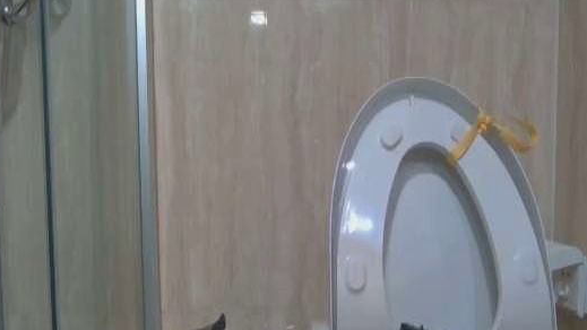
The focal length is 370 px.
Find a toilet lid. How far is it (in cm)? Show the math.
Position in the image: (438, 241)
Edge pixels: (330, 244), (543, 244)
Apparent span = 543 - 330 = 213 px
Actual span: about 36.9 cm
Distance = focal length * actual span / apparent span = 370 * 36.9 / 213 = 64.1 cm
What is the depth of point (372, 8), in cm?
94.7
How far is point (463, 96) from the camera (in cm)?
69.5
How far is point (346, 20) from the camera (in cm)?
94.5
